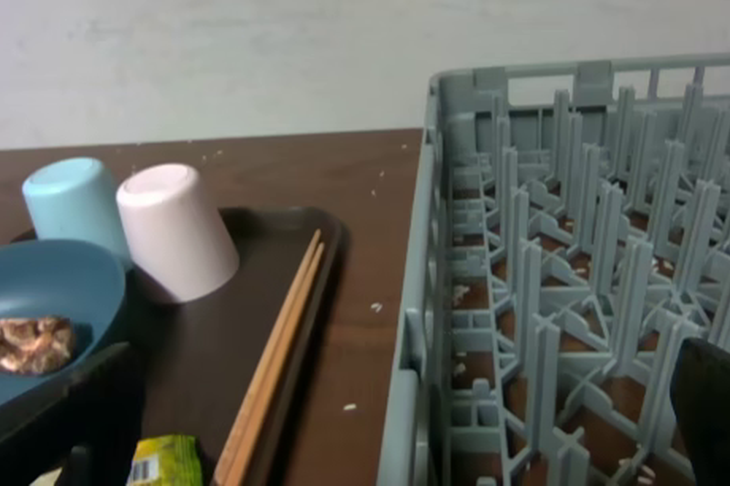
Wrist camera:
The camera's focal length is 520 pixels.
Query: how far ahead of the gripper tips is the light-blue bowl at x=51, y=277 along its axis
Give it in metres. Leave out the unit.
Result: 0.238
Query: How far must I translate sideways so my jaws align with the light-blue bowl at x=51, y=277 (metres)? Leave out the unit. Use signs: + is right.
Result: -0.261
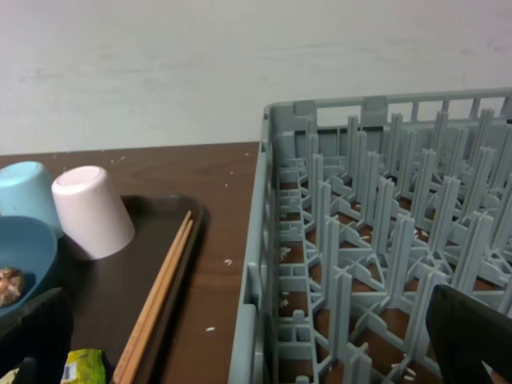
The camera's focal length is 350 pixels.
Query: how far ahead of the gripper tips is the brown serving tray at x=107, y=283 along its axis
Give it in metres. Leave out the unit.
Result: 0.200
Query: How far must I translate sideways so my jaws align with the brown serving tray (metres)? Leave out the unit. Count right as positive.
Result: -0.145
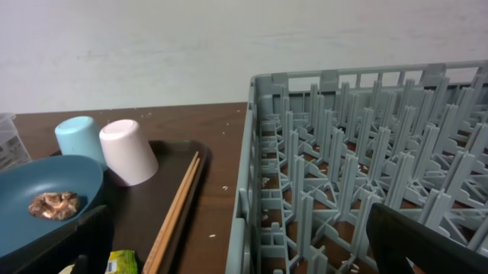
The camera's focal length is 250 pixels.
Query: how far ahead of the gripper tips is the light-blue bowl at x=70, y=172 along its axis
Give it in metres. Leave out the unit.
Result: 0.238
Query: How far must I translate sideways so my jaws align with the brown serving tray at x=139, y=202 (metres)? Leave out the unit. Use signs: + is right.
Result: -0.143
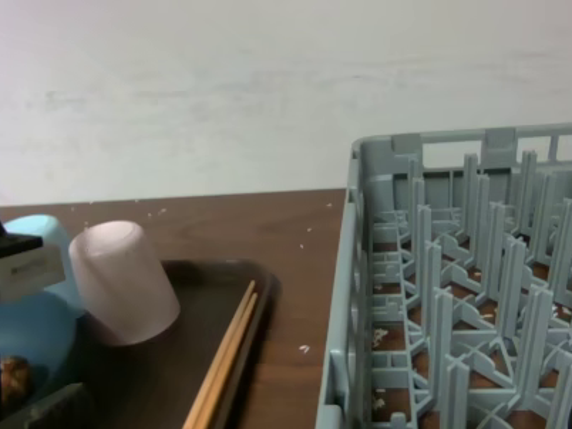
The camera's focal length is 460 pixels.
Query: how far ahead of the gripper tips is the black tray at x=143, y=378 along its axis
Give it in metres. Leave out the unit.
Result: 0.199
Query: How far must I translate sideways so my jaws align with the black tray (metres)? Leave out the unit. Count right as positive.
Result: -0.145
